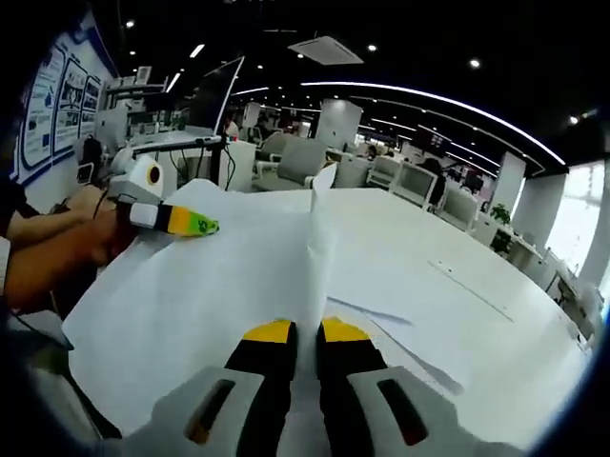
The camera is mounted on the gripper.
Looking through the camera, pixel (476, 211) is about 163.6 cm away.
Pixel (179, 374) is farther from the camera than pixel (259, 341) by 2.9 cm.
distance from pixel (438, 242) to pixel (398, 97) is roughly 542.5 cm
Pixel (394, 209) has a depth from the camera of 72.4 cm.
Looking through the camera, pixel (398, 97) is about 403.5 cm away.
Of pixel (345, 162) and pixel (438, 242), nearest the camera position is pixel (438, 242).
